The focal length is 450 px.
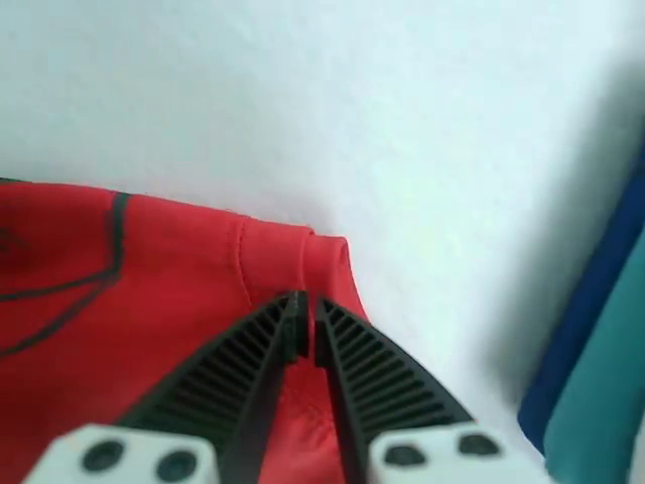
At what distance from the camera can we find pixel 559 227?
14.8cm

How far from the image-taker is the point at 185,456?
72 mm

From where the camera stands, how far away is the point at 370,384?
0.311 ft

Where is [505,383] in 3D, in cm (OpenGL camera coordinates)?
(6.3, -5.1, -16.4)

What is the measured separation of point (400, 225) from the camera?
148 millimetres

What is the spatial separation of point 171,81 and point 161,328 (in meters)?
0.076

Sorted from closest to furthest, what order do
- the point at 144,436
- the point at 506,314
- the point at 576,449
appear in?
the point at 144,436 < the point at 576,449 < the point at 506,314

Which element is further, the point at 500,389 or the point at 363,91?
the point at 500,389

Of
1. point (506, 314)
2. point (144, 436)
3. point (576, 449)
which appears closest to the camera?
point (144, 436)

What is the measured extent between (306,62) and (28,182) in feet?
0.300

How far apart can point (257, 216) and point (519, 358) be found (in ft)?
0.342

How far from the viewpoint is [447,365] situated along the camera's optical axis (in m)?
0.163

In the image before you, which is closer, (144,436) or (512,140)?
(144,436)

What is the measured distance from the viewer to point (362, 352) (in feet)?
0.342

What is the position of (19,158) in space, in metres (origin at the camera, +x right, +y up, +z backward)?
(-0.097, 0.026, -0.142)

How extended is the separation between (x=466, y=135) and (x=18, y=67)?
0.136 meters

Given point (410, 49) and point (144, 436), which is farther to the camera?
point (410, 49)

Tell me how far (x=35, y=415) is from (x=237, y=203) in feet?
0.313

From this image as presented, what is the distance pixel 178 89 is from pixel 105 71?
2.2cm

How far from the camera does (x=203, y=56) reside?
134 millimetres

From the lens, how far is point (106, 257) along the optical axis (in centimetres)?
13.9

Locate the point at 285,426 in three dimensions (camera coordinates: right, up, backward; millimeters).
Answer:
(-15, -61, -151)

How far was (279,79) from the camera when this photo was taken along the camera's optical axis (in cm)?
13.6
